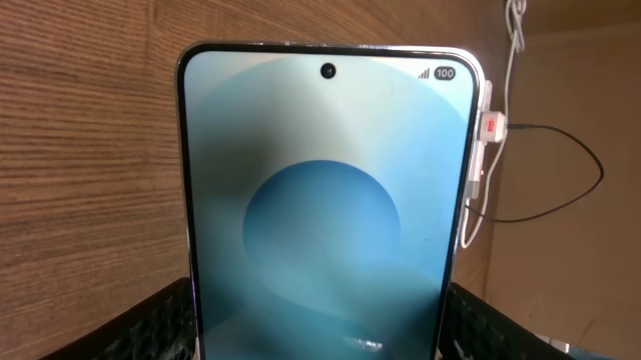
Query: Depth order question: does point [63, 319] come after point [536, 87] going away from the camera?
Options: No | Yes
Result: No
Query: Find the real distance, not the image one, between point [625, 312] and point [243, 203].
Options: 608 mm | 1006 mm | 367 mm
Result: 1006 mm
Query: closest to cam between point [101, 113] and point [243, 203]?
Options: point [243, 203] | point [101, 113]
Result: point [243, 203]
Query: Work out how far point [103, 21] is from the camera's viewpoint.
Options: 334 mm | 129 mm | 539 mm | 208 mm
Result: 129 mm
